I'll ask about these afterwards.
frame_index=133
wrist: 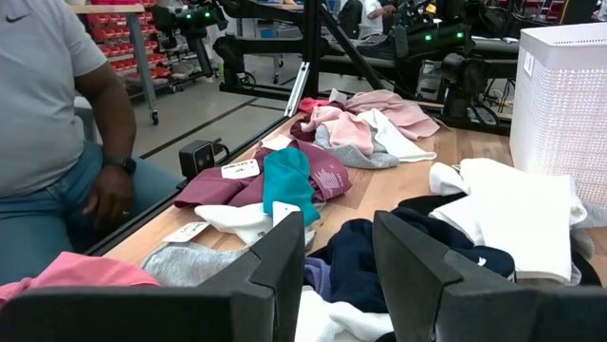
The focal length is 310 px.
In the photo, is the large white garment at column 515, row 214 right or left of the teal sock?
Right.

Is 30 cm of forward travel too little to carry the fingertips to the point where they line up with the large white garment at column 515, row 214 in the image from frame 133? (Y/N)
N.

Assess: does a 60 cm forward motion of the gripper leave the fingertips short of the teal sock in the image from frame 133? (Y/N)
N.

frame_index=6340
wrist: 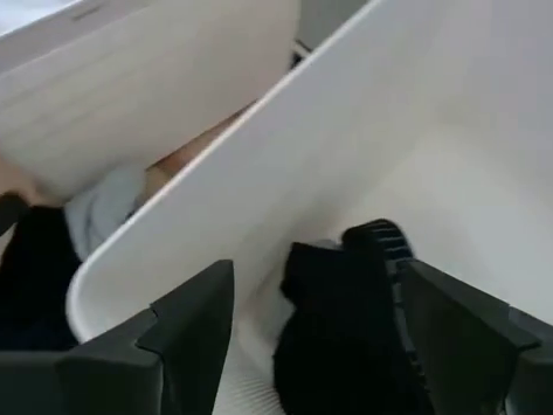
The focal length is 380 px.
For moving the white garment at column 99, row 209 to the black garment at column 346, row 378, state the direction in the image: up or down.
Down.

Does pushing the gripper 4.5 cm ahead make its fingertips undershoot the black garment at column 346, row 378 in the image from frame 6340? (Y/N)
Y.

